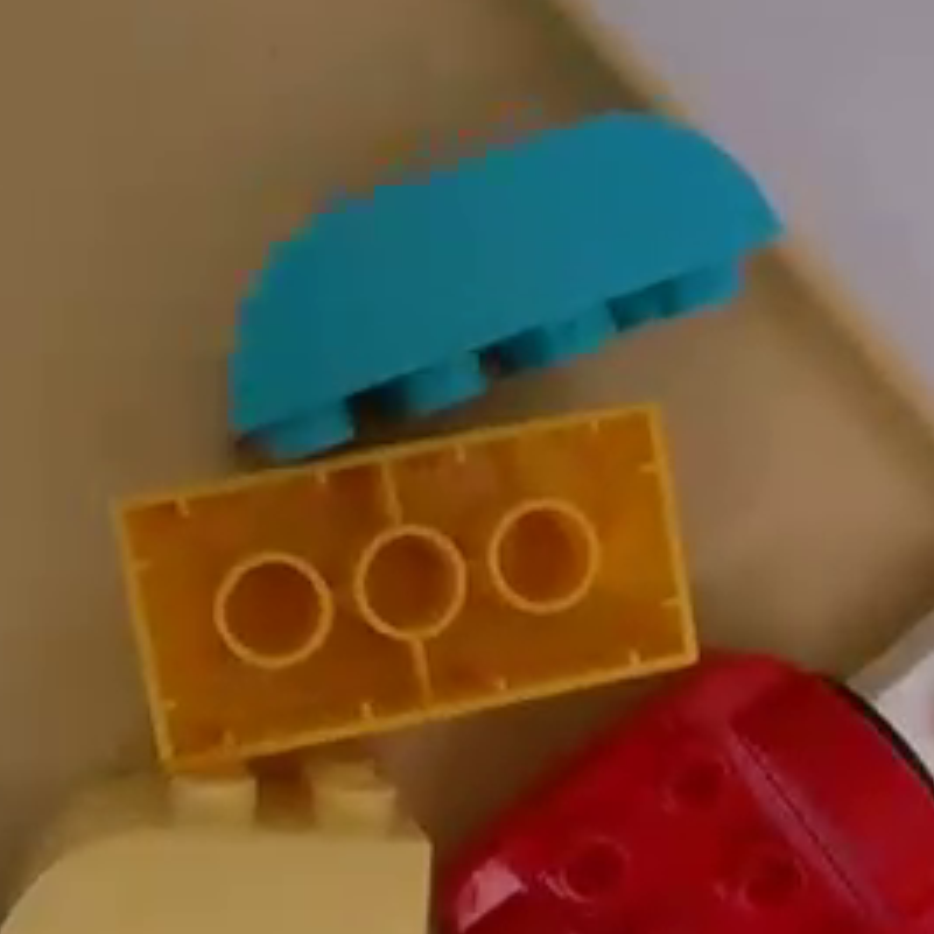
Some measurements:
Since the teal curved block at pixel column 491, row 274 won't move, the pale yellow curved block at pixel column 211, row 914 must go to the right in the image to meet it.
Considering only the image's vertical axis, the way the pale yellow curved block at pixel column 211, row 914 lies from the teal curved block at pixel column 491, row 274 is down.
